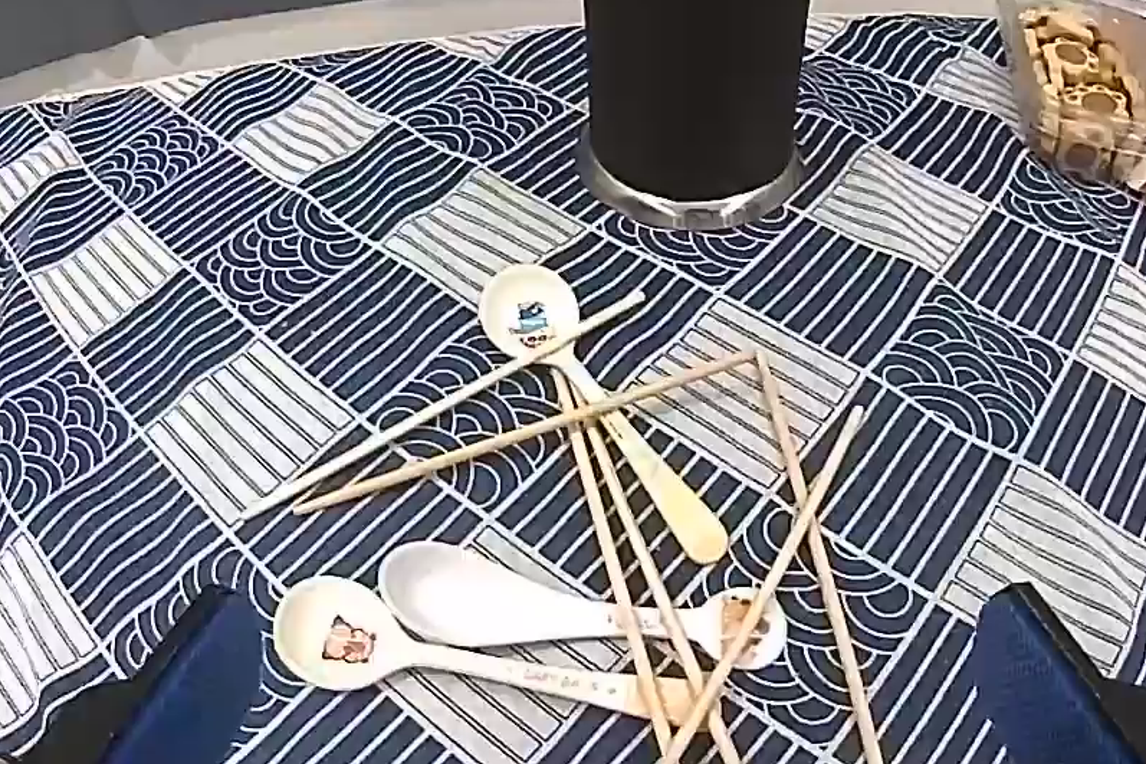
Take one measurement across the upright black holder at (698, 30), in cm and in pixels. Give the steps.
True span ≈ 9.9 cm
Opposite edges: (585, 33), (805, 33)
Span in the image = 805 - 585 = 220 px
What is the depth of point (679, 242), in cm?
42.3
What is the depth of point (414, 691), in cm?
28.6
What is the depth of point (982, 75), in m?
0.515
